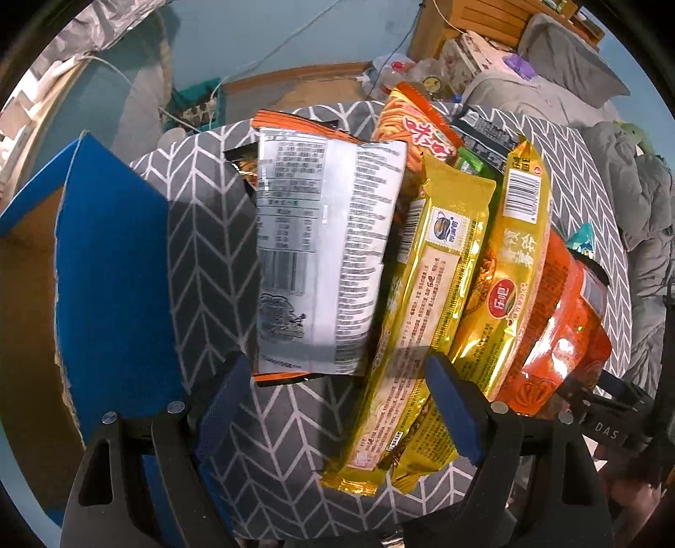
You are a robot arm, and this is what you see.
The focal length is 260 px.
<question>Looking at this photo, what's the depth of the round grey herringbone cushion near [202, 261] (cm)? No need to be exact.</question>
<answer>about 18 cm</answer>
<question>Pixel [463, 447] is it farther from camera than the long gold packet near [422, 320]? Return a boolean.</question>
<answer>false</answer>
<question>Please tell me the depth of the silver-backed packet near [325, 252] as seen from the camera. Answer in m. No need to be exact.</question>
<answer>about 0.11 m</answer>
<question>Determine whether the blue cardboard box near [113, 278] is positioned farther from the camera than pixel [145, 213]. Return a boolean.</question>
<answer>false</answer>
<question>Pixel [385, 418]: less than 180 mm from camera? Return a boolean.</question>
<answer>true</answer>
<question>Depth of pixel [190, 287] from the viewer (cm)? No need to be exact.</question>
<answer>about 17 cm</answer>
